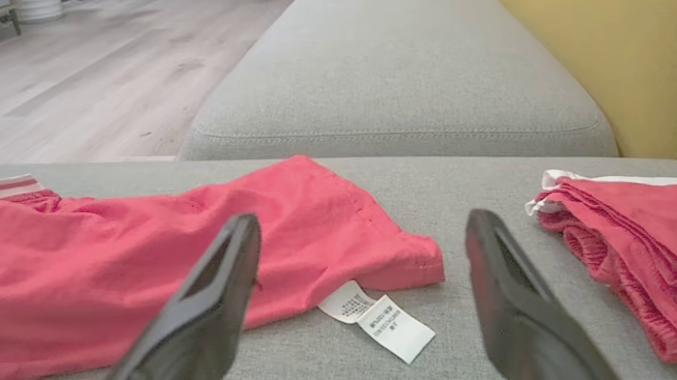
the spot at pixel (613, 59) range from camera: 65.3cm.
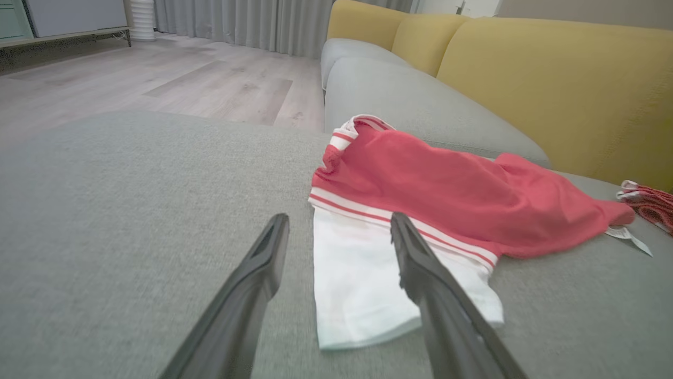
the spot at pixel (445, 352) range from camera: 5.9cm.
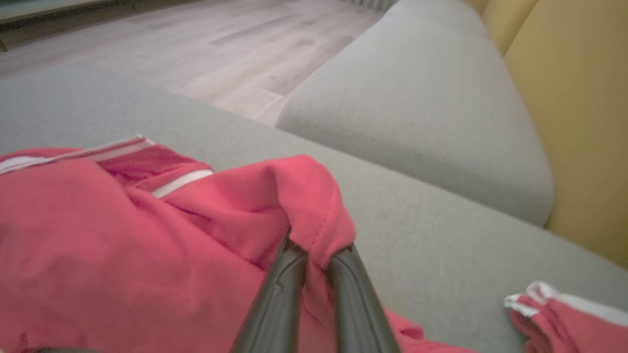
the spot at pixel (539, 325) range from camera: 16.8cm.
